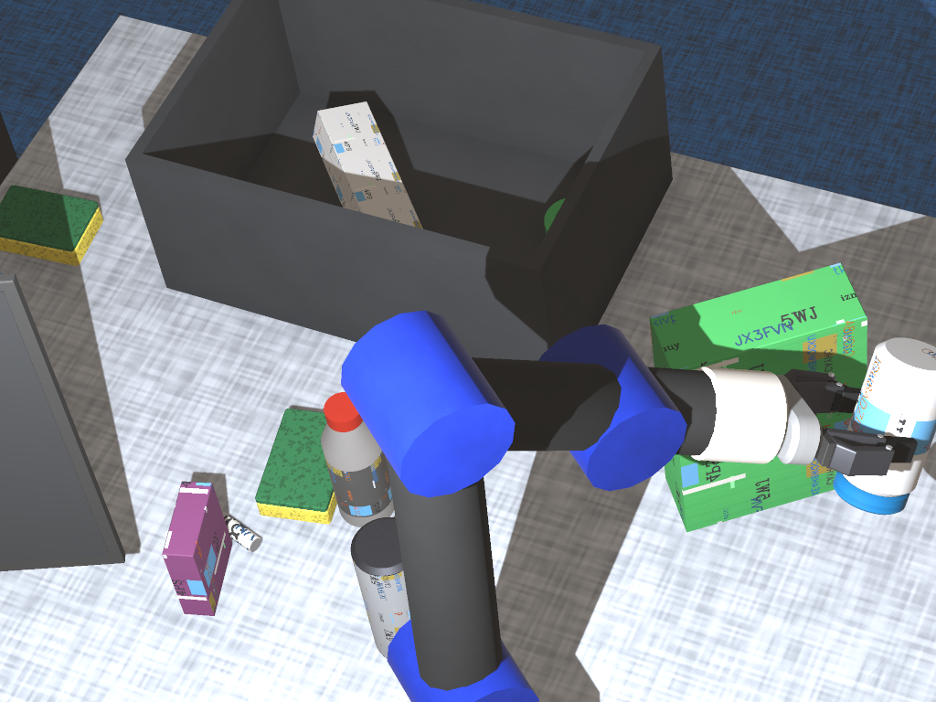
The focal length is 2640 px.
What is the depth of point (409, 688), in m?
1.875
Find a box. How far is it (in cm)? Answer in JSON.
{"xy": [197, 548], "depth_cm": 206.8}
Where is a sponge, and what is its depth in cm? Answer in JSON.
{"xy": [297, 472], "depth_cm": 217.3}
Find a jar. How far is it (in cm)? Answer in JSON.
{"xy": [895, 413], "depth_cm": 188.6}
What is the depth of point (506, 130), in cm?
238.3
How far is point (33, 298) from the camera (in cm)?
235.7
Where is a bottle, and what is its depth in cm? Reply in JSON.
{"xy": [355, 463], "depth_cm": 209.1}
